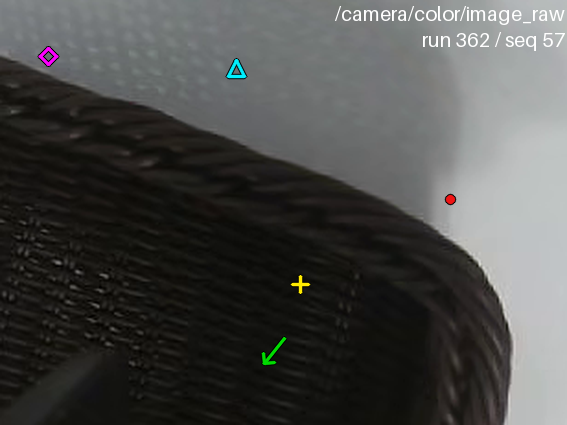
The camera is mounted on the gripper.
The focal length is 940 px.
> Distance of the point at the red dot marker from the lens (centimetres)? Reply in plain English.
Estimated at 31.3 centimetres.
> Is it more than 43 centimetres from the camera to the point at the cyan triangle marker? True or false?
False
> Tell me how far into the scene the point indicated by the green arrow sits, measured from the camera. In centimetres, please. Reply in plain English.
31.4 centimetres or so.
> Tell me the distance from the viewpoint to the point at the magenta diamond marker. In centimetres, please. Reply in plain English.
About 34.6 centimetres from the camera.
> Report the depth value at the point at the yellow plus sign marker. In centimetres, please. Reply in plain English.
30.8 centimetres from the camera.
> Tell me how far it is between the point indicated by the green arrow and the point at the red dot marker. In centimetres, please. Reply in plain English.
Somewhere around 8.2 centimetres.
